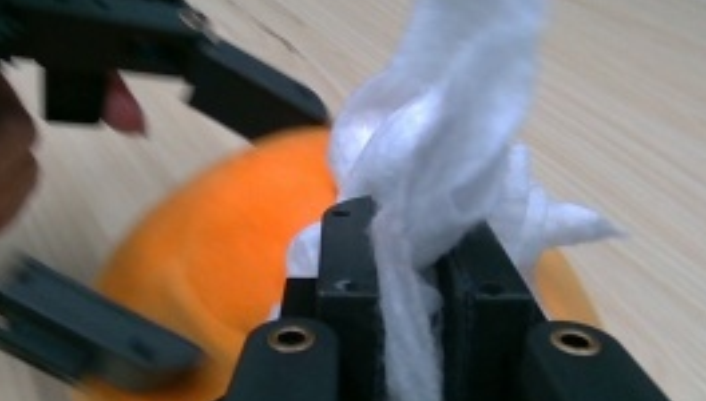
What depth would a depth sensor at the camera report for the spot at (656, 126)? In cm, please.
33.5
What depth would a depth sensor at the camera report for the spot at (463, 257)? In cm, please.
8.3
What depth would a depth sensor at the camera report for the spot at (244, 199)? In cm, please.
12.0
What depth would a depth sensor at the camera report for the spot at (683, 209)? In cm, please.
28.5
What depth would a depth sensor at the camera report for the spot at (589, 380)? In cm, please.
6.1
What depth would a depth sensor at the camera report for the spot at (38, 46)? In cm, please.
14.5
